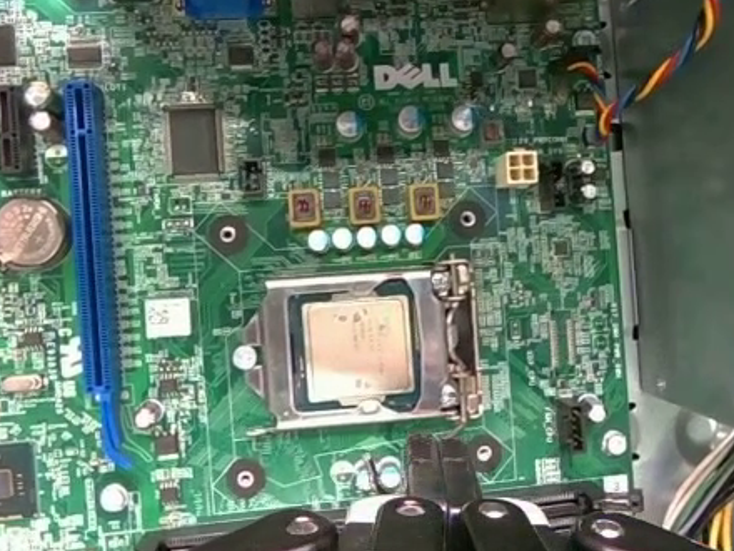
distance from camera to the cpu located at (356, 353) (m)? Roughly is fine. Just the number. 0.20
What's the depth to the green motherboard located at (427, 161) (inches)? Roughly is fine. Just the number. 8
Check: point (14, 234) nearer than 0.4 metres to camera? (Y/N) Y
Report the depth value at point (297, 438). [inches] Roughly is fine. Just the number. 8
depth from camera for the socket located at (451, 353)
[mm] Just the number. 209
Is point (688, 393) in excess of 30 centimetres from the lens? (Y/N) N
